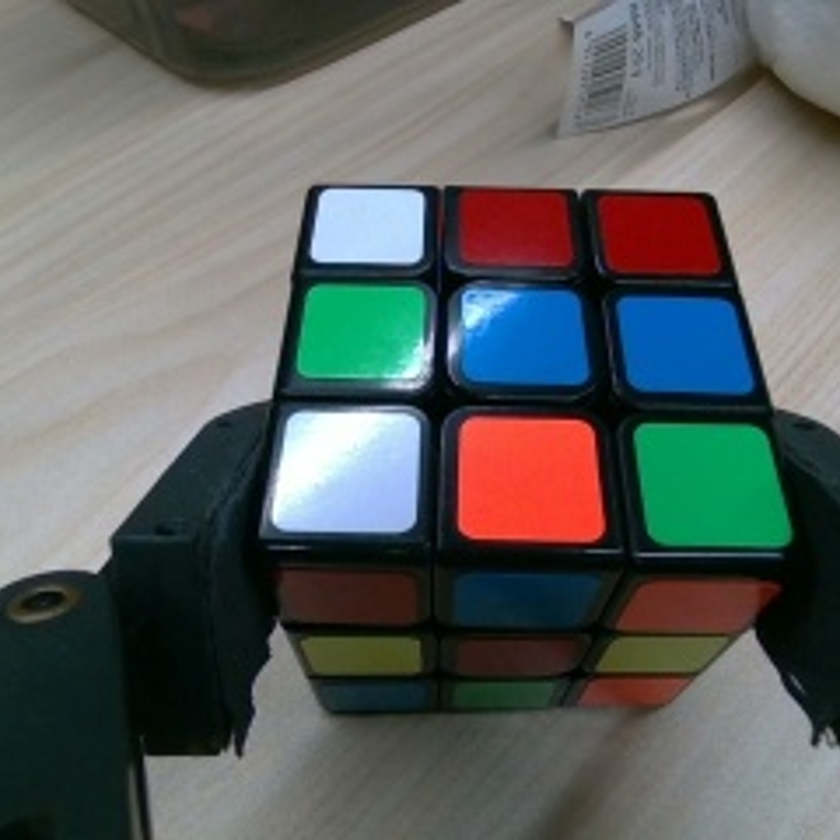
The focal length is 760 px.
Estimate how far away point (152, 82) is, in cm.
22.5
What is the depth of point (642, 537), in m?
0.073
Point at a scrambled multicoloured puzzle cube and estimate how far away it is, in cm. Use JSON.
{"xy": [523, 530], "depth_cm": 7.2}
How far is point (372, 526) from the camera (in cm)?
7.2
